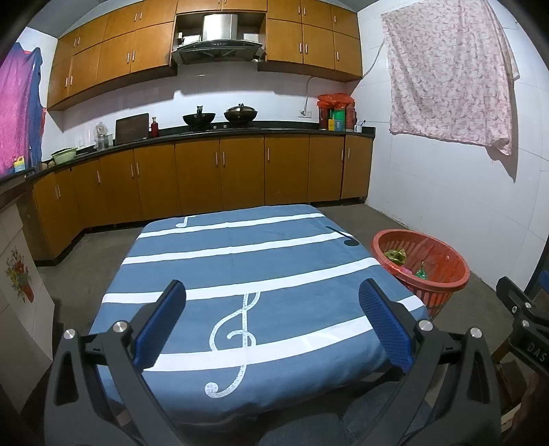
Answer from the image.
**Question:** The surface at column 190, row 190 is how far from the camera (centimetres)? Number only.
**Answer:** 166.9

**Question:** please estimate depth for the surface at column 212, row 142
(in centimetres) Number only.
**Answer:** 156.5

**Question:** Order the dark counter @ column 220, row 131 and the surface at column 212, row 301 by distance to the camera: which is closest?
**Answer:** surface at column 212, row 301

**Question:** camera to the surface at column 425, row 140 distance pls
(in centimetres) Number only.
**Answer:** 129.0

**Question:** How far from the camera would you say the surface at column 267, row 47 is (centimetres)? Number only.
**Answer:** 146.8

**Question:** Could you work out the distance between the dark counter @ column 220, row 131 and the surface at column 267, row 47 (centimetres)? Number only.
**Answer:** 99.4

